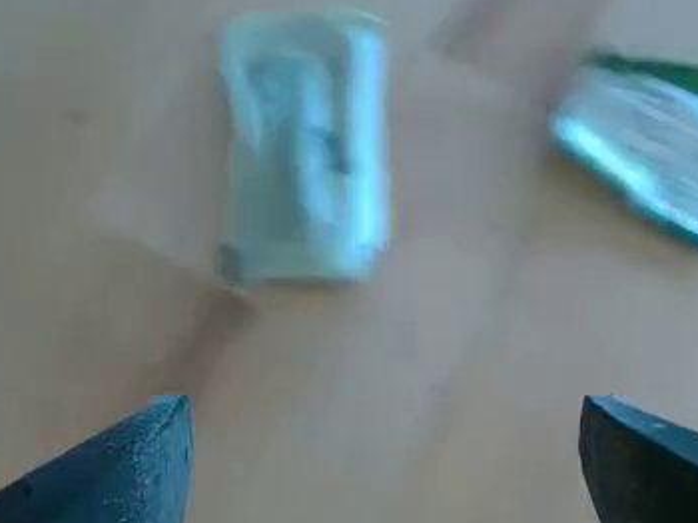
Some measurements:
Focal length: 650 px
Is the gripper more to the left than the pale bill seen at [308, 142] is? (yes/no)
No.
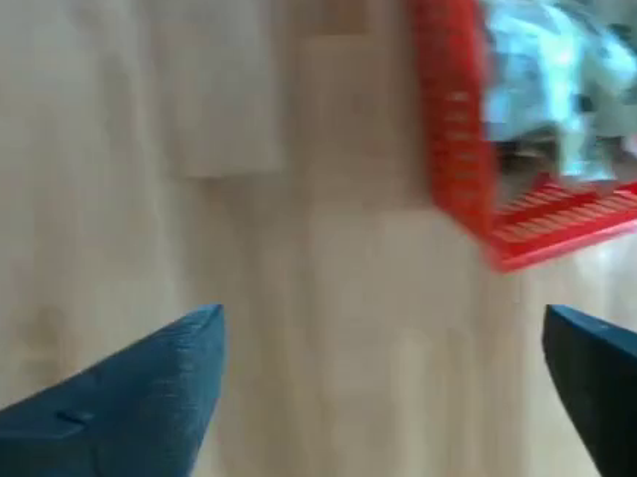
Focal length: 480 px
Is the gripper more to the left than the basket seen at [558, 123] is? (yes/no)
Yes.
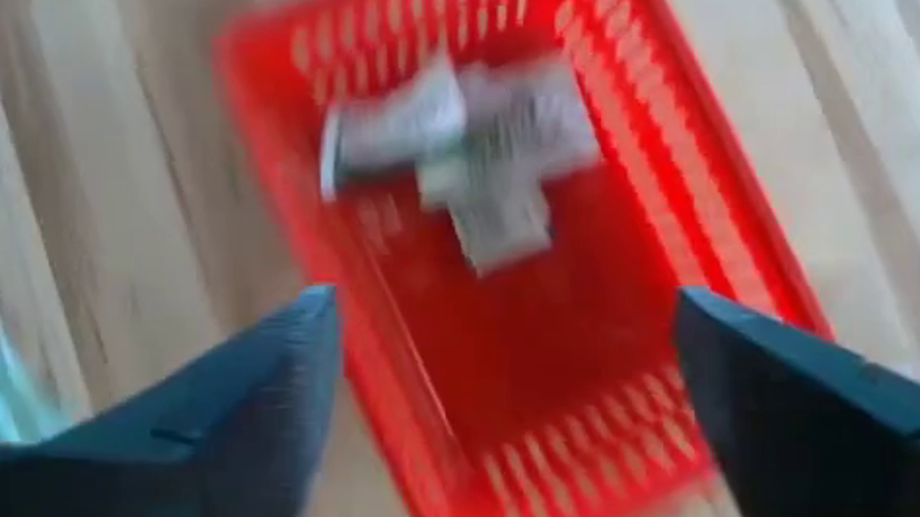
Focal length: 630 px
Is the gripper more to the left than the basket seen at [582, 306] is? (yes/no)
Yes.
